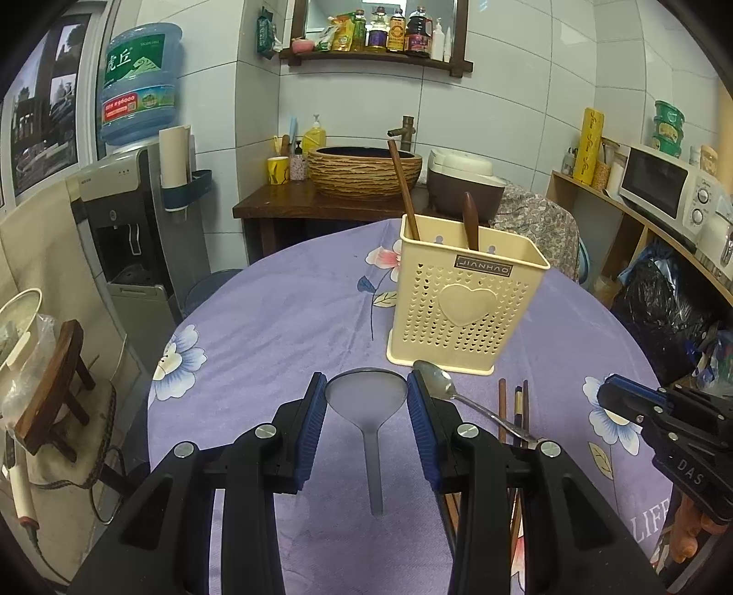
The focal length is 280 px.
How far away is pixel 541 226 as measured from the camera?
28.58 inches

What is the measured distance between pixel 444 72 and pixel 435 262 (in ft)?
3.672

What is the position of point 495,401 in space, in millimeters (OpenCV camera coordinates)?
(143, 106, 279)

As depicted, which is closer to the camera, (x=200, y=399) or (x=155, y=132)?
(x=200, y=399)

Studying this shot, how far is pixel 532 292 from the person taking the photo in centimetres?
23.2

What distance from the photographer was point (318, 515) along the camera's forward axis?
0.179m

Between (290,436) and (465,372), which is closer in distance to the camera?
(290,436)

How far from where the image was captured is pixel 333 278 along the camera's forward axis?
1.452 ft

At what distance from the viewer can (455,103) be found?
2.951ft

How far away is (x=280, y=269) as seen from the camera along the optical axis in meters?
0.453

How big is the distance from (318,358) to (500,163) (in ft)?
3.957

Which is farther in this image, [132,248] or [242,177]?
[242,177]

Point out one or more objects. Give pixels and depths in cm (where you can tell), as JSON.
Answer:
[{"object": "cream holder", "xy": [467, 301], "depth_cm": 25.0}, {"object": "long thin stick", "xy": [403, 192], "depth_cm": 26.1}, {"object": "purple tablecloth", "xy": [284, 320], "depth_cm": 35.8}, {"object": "frosted plastic spoon", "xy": [366, 398], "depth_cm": 11.6}, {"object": "metal spoon", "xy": [435, 380]}, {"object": "darker rounded handle", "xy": [470, 219], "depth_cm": 25.6}]

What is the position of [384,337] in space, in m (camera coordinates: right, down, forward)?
(0.021, 0.038, 0.349)

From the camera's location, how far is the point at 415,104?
920mm

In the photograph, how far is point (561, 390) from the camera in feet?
0.945

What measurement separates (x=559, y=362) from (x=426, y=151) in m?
1.030

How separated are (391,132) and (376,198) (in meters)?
0.328
